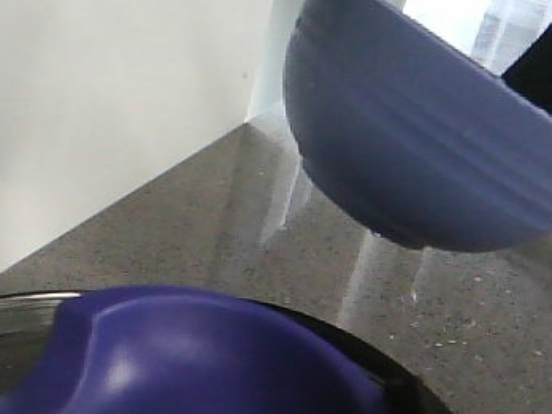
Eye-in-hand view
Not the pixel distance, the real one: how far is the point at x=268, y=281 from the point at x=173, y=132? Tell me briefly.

7.3 inches

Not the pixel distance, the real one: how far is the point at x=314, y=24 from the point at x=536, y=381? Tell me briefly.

15.0 inches

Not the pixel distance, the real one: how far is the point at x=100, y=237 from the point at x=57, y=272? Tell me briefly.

2.4 inches

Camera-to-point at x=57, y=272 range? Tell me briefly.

Roughly 21.7 inches.

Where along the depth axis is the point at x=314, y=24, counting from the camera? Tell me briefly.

Around 11.9 inches.

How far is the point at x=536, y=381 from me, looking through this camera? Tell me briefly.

Its depth is about 23.0 inches.

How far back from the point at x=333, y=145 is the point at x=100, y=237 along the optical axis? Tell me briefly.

By about 12.1 inches.

